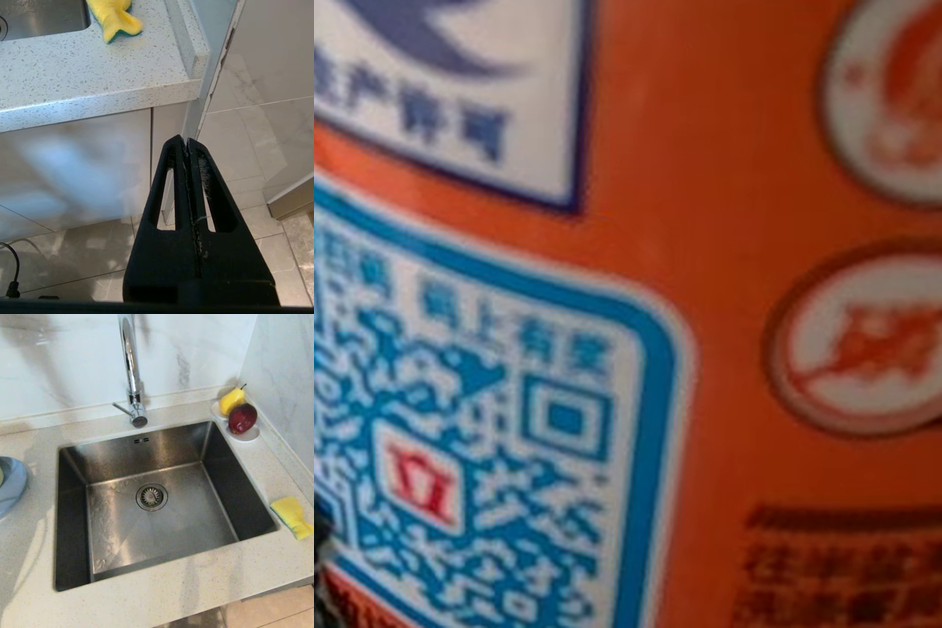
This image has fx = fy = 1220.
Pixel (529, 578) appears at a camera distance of 0.052 meters.
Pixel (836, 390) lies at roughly 0.046 meters from the camera.
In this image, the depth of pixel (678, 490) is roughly 0.048 meters.
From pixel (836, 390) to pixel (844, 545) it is 0.008 meters.
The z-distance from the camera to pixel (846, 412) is 0.047 meters.
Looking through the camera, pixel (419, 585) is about 0.055 meters away.
